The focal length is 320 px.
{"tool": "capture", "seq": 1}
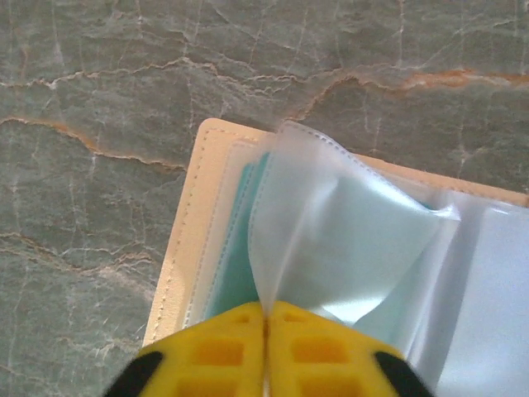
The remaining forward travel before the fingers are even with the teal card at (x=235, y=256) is 1.6 cm.
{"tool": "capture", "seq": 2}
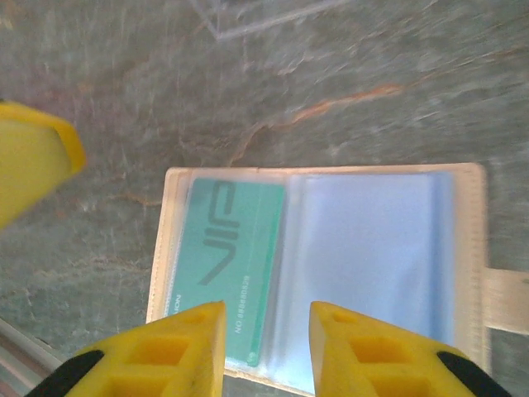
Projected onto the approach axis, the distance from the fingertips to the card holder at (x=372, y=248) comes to 4.9 cm.
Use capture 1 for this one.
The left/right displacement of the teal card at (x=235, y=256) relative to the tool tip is 1.1 cm to the left.
